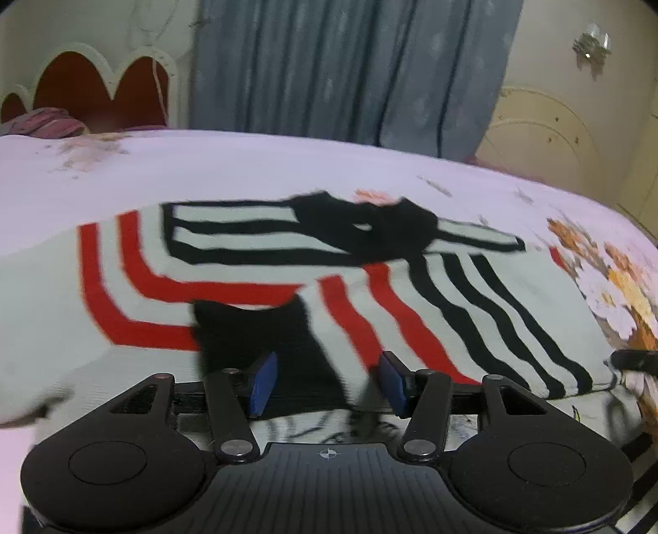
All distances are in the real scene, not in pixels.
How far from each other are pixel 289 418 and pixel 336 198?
234 millimetres

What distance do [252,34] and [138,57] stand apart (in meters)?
0.588

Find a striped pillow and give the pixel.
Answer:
(49, 122)

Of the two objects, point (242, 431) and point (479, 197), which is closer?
point (242, 431)

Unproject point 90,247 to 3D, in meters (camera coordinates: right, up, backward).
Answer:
(-0.192, 0.018, -0.199)

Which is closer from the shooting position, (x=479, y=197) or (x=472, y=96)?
(x=479, y=197)

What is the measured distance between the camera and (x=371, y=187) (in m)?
0.371

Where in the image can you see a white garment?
(474, 295)

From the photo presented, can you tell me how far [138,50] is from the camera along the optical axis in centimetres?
104.6

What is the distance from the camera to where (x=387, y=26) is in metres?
1.109

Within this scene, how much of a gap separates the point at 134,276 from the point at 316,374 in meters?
0.141

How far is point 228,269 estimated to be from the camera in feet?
0.690

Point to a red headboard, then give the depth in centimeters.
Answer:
(99, 87), 108.8 centimeters

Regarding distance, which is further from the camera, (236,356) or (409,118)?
(409,118)

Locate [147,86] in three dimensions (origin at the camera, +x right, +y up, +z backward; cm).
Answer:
(-89.2, 90.5, -116.5)

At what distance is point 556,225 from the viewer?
0.432m

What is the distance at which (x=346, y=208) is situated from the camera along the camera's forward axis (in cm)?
30.5

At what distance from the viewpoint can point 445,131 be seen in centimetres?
141.5

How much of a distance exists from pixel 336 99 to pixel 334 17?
0.429 meters

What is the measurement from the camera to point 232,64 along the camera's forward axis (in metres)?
1.183
